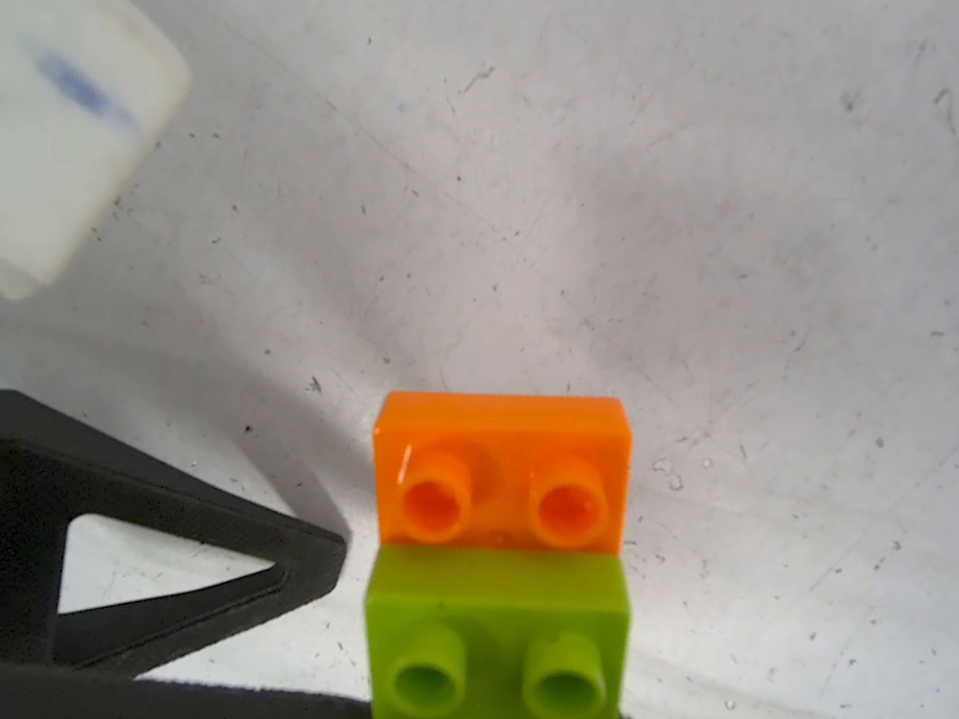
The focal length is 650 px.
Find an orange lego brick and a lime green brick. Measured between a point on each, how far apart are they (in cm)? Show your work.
Orange lego brick: pixel (492, 470), depth ≈ 8.3 cm
Lime green brick: pixel (499, 630), depth ≈ 8.0 cm
Offset across the image ≈ 1.8 cm
Depth offset = 8.3 − 8.0 = 0.3 cm
Straight-line distance = √(offset across the image² + depth offset²) = √(1.8² + 0.3²) = 1.8 cm
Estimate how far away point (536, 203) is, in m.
0.13
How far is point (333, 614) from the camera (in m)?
0.17
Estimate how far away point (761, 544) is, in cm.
15.1
